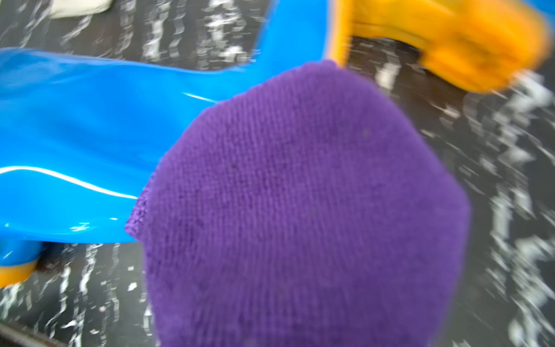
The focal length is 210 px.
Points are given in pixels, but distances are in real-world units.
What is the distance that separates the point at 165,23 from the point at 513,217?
0.472 metres

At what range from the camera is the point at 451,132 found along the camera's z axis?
0.210 metres

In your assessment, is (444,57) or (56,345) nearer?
(444,57)

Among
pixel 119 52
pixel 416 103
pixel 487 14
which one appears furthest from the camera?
pixel 119 52

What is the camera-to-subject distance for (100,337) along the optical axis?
244 mm

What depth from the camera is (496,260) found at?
184mm

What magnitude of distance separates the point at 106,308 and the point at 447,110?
447 millimetres

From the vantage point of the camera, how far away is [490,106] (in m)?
0.207

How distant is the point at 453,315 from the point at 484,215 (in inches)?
3.50

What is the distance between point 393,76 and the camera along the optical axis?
0.231 metres

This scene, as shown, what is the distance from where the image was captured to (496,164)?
7.76 inches

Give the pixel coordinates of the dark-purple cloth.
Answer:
(305,214)

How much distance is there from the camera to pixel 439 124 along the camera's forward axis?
21.3cm

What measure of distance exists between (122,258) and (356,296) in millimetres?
305

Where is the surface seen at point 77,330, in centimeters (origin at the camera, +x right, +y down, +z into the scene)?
(-25.6, 18.7, 25.3)

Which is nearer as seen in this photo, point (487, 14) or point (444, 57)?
point (487, 14)

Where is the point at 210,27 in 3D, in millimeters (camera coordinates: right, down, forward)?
(-95, -193, 292)

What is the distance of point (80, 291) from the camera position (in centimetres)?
26.1
